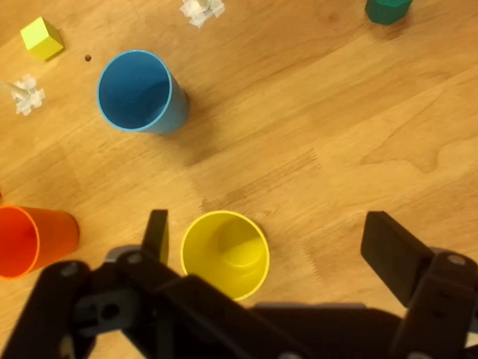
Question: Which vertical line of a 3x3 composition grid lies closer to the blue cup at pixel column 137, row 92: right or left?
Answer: left

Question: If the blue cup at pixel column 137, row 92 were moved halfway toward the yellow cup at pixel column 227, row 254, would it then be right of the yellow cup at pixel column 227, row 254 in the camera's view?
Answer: no

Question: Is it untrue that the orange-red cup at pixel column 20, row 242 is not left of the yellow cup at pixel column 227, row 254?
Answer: yes

